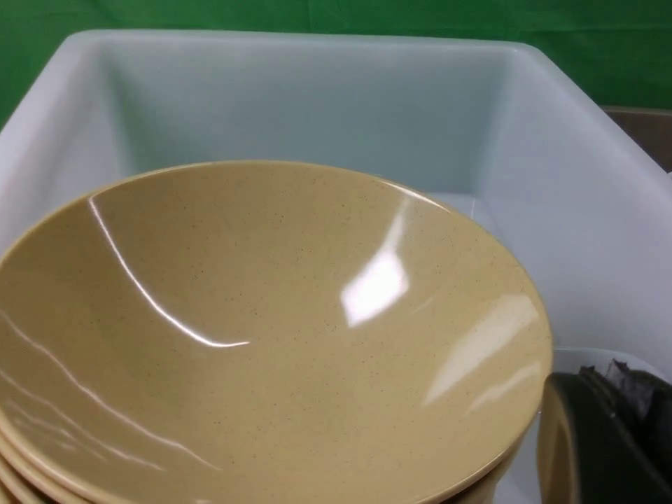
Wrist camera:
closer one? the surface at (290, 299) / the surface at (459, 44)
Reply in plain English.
The closer one is the surface at (290, 299).
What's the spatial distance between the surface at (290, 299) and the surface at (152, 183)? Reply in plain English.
Roughly 9 centimetres.
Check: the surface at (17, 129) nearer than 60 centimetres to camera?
yes
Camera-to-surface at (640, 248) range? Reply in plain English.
Close to 37 centimetres.
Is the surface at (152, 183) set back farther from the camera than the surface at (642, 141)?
no
